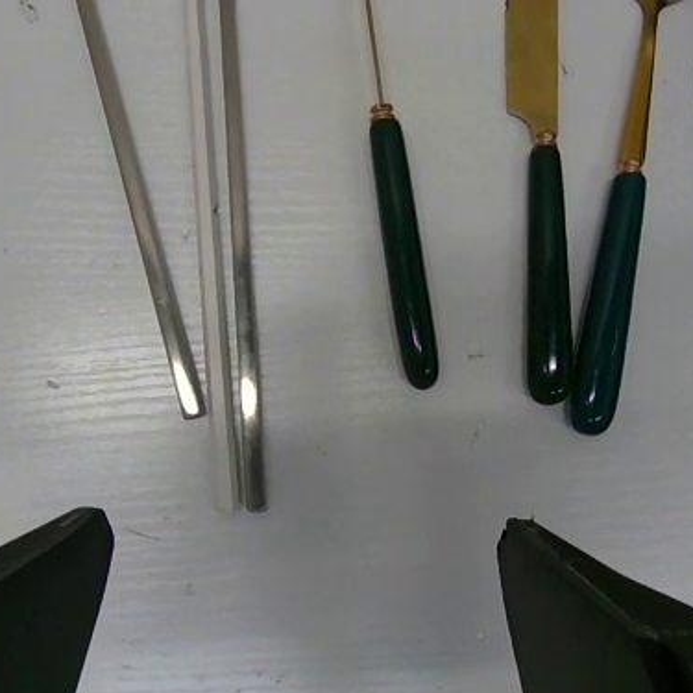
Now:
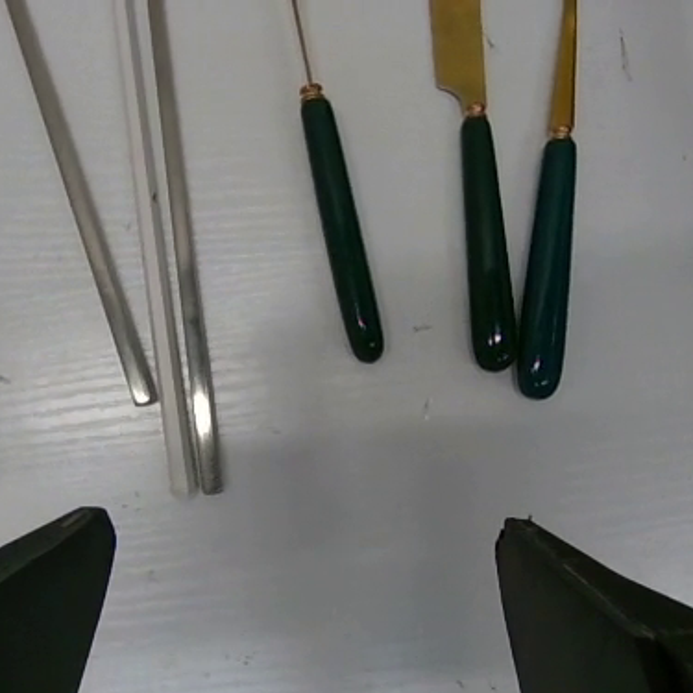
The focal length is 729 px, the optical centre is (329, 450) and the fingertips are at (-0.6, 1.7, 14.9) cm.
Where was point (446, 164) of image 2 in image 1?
[512, 190]
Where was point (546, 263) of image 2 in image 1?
[607, 296]
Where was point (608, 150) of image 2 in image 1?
[678, 180]
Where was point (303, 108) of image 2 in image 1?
[373, 127]
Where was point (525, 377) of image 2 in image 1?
[579, 412]
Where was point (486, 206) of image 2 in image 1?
[551, 238]
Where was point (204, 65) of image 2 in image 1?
[273, 78]
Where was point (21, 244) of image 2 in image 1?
[76, 250]
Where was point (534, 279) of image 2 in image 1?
[594, 313]
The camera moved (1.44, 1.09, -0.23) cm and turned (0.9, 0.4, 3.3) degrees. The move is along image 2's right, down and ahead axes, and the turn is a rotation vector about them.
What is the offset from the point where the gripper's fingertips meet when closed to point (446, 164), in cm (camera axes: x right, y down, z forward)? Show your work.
Same point in image 1: (512, 190)
Lens distortion: small
Corrected for the turn = (512, 190) rotated by (-0.9, -0.4, -3.3) degrees = (491, 193)
Parallax in x = 491 - 446 = 45 px
Pixels from centre = 491 - 329 = 162 px
Depth = (focal length * move right - pixels from centre * move ahead) / parallax = (729 * 1.44 - 162 * (-0.23)) / 45 = (1049.76 - (-37.26)) / 45 = 1087.02 / 45 = 24.2 cm
Right of the camera = (x - centre x) * depth / focal length = (446 - 329) * 24.2 / 729 = 3.9 cm
Down from the camera = (y - centre y) * depth / focal length = (164 - 450) * 24.2 / 729 = -9.5 cm
Offset = (right, down, depth) - fingertips = (3.9, -9.5, 24.2) - (-0.6, 1.7, 14.9) = (4.5, -11.2, 9.3) cm
Would closing now pinch that exact spot? no
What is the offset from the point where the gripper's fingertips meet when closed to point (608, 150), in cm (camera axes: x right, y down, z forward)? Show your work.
Same point in image 1: (678, 180)
Lens distortion: small
Corrected for the turn = (678, 180) rotated by (-0.9, -0.4, -3.3) degrees = (654, 175)
Parallax in x = 654 - 608 = 46 px
Pixels from centre = 654 - 329 = 325 px
Depth = (focal length * move right - pixels from centre * move ahead) / parallax = (729 * 1.44 - 325 * (-0.23)) / 46 = (1049.76 - (-74.75)) / 46 = 1124.51 / 46 = 24.4 cm
Right of the camera = (x - centre x) * depth / focal length = (608 - 329) * 24.4 / 729 = 9.3 cm
Down from the camera = (y - centre y) * depth / focal length = (150 - 450) * 24.4 / 729 = -10.0 cm
Offset = (right, down, depth) - fingertips = (9.3, -10.0, 24.4) - (-0.6, 1.7, 14.9) = (9.9, -11.7, 9.5) cm
Would closing now pinch that exact spot? no
